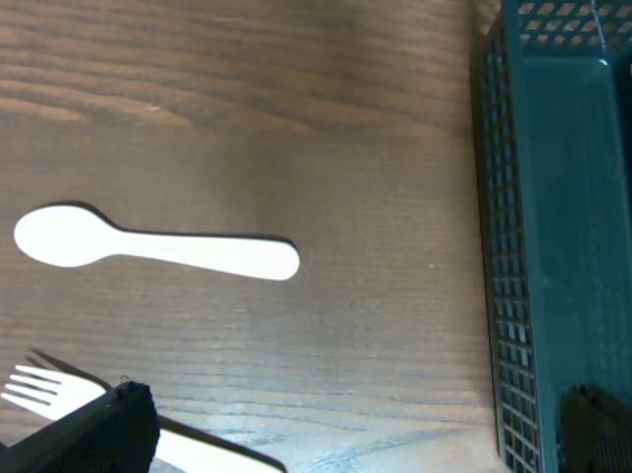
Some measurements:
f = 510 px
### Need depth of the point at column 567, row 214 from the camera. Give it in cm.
31cm.

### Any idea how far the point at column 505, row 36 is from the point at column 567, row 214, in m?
0.13m.

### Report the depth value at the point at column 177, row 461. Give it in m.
0.29m.

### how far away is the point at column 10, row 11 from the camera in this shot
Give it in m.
0.31m.

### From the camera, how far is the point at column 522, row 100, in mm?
235mm.

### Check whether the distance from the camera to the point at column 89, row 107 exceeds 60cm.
Nope.

